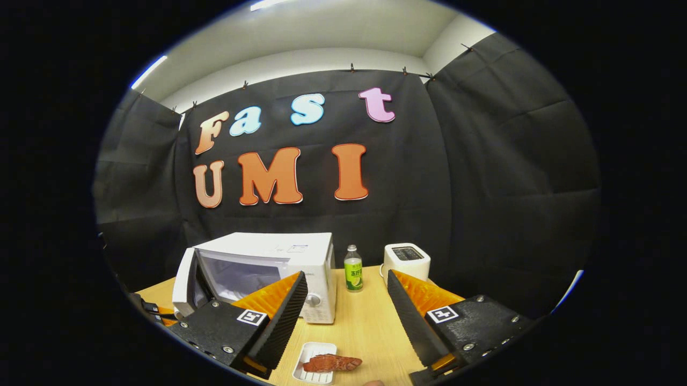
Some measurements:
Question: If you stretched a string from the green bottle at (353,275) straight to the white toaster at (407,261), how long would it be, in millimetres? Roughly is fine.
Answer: 194

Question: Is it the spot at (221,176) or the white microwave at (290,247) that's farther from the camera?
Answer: spot at (221,176)

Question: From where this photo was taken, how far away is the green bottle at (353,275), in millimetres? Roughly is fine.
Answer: 531

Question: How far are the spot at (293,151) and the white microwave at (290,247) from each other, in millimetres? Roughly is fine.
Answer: 569

